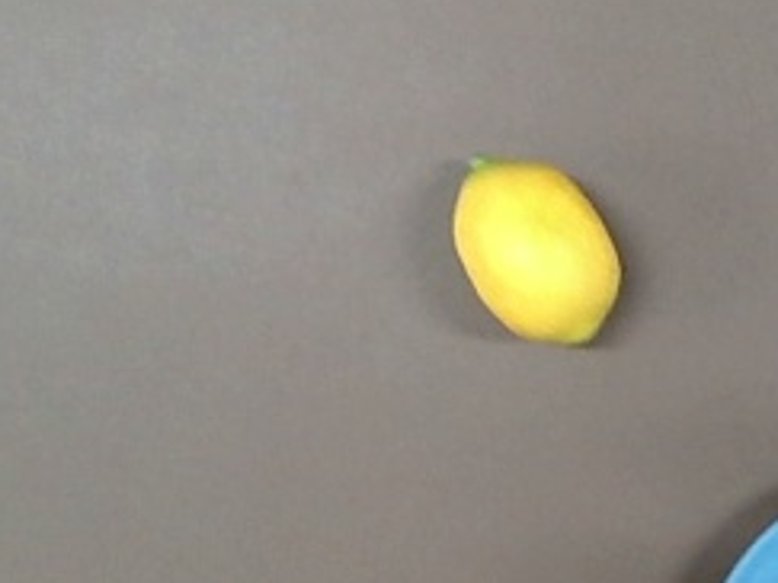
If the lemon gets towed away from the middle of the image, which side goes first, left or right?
right

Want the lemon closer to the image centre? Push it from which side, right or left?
right

